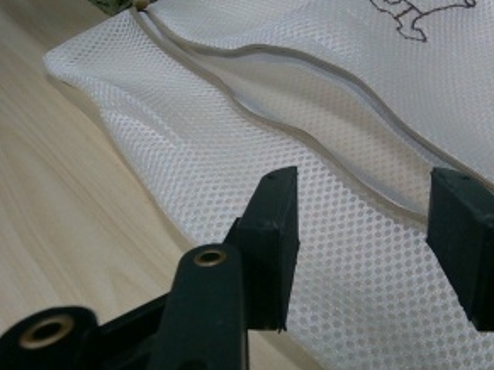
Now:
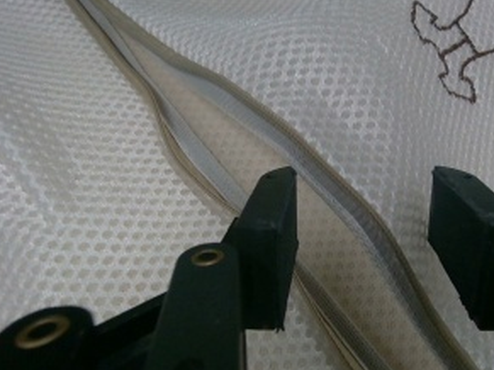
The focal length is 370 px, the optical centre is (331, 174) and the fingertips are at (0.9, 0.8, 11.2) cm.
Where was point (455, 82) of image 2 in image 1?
[409, 31]
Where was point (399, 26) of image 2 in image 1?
[362, 4]
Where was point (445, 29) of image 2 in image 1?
[396, 3]
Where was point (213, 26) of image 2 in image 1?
[247, 34]
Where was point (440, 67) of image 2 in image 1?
[396, 24]
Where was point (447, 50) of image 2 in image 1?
[399, 14]
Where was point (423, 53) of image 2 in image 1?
[382, 17]
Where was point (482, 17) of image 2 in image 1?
out of view
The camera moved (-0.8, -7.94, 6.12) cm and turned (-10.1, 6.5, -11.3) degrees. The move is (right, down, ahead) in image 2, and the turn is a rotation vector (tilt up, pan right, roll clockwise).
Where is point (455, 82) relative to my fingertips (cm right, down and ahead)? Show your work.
Same point in image 1: (409, 31)
Lens distortion: small
Without the rotation = (409, 31) rotated by (10.1, -6.5, 11.3) degrees = (406, -30)
Disparity in y = -30 - 82 = -112 px
Pixels from centre = -30 - 174 = -204 px
Depth = (focal length * move down - pixels from centre * move ahead) / disparity = (370 * (-7.94) - (-204) * 6.12) / (-112) = (-2937.8 - (-1248.48)) / (-112) = -1689.32 / (-112) = 15.1 cm
Right of the camera = (x - centre x) * depth / focal length = (455 - 331) * 15.1 / 370 = 5.1 cm
Down from the camera = (y - centre y) * depth / focal length = (82 - 174) * 15.1 / 370 = -3.8 cm
Offset = (right, down, depth) - fingertips = (5.1, -3.8, 15.1) - (0.9, 0.8, 11.2) = (4.2, -4.6, 3.9) cm
Between the fingers? no
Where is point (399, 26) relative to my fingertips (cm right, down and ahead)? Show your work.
Same point in image 1: (362, 4)
Lens distortion: small
Without the rotation = (362, 4) rotated by (10.1, -6.5, 11.3) degrees = (364, -74)
Disparity in y = -74 - 26 = -100 px
Pixels from centre = -74 - 174 = -248 px
Depth = (focal length * move down - pixels from centre * move ahead) / disparity = (370 * (-7.94) - (-248) * 6.12) / (-100) = (-2937.8 - (-1517.76)) / (-100) = -1420.04 / (-100) = 14.2 cm
Right of the camera = (x - centre x) * depth / focal length = (399 - 331) * 14.2 / 370 = 2.6 cm
Down from the camera = (y - centre y) * depth / focal length = (26 - 174) * 14.2 / 370 = -5.7 cm
Offset = (right, down, depth) - fingertips = (2.6, -5.7, 14.2) - (0.9, 0.8, 11.2) = (1.7, -6.5, 3.0) cm
Between the fingers? no
